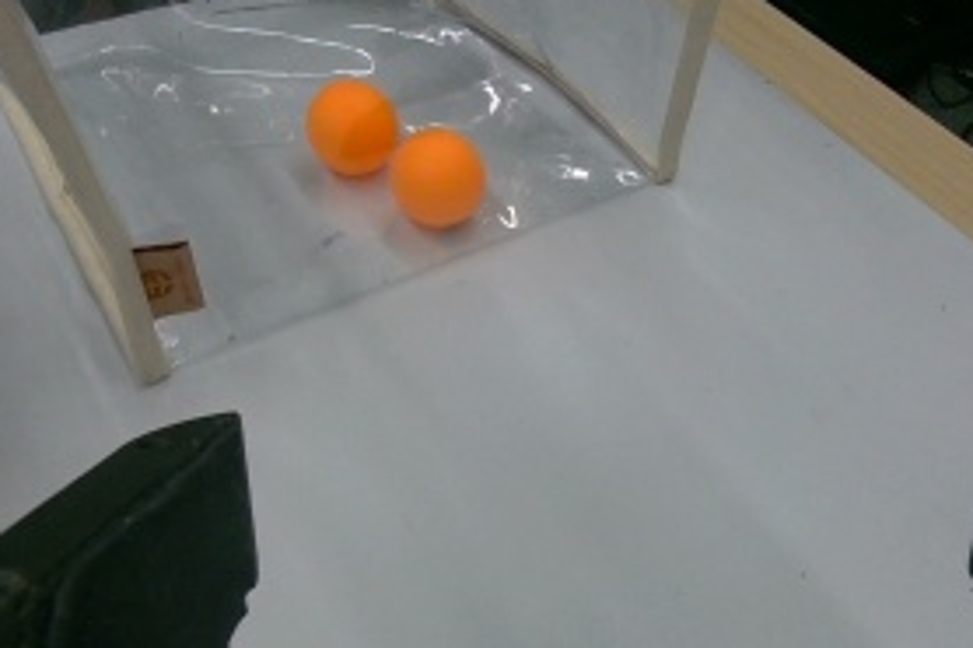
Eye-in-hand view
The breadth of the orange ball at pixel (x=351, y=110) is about 0.040 metres.
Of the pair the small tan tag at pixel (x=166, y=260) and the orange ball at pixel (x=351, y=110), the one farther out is the orange ball.
